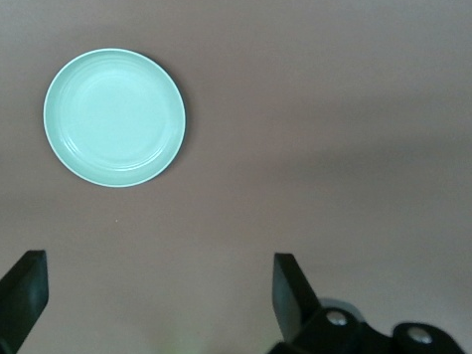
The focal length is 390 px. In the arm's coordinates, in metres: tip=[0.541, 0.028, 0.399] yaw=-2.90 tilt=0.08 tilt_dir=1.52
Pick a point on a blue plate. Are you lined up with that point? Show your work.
Blue plate: pixel (112, 107)
Where the gripper would land: (185, 112)
Error right in the picture ≈ -0.104 m
Error up in the picture ≈ 0.004 m
Picture right, in the arm's axes = (cos(yaw), sin(yaw)) = (cos(-2.90), sin(-2.90)) = (-0.971, -0.239)
Picture up, in the arm's axes = (-sin(yaw), cos(yaw)) = (0.239, -0.971)
Move = error right * picture right + error up * picture up = -0.104 * (-0.971, -0.239) + 0.004 * (0.239, -0.971) = (0.102, 0.021) m
New position = tip + move = (0.541, 0.028) + (0.102, 0.021) = (0.643, 0.049) m
Distance to move = sqrt(0.102^2 + 0.021^2) = 0.104 m
Lined up (within 0.02 m)? 0.104 >= 0.02, so no
